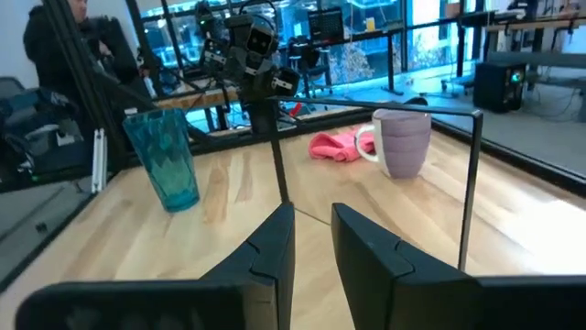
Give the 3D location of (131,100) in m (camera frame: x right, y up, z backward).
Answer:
(-0.361, 0.145, -0.671)

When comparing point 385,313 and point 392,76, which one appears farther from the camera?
point 392,76

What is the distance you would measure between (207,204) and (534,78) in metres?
3.98

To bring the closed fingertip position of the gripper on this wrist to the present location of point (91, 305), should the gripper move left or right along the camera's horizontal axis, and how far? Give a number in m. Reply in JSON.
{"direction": "left", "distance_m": 0.034}

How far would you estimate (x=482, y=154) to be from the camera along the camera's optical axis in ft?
1.66

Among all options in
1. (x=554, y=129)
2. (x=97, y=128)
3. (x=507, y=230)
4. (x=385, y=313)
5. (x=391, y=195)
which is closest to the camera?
(x=385, y=313)

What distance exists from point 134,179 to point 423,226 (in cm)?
59.0

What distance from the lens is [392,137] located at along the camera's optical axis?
1.485 ft

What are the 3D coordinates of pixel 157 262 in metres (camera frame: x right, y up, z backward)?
(-0.168, -0.122, -0.372)

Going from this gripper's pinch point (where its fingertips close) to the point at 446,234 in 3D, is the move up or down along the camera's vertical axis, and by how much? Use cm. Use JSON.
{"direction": "down", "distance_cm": 6.0}

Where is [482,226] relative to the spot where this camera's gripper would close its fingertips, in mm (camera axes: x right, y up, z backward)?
(209, -53, -231)

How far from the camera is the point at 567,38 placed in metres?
2.95

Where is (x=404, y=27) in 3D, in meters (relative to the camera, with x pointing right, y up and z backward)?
(1.649, 1.994, -4.336)

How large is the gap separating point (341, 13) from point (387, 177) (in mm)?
4178

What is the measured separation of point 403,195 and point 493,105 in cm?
370.1

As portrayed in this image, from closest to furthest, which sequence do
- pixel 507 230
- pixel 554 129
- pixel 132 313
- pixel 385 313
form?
1. pixel 132 313
2. pixel 385 313
3. pixel 507 230
4. pixel 554 129

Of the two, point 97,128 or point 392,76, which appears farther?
point 392,76

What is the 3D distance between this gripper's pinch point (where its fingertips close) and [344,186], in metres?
0.38

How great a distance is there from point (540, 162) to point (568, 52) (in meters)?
3.75

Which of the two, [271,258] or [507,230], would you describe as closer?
[271,258]

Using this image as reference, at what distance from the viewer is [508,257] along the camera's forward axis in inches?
11.53

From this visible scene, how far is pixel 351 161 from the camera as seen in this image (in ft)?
1.84

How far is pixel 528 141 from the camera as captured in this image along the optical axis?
8.364ft

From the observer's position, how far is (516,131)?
278.6cm

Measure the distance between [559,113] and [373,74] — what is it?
2.34m

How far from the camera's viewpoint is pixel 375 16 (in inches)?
167.23

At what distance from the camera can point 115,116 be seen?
0.70 metres
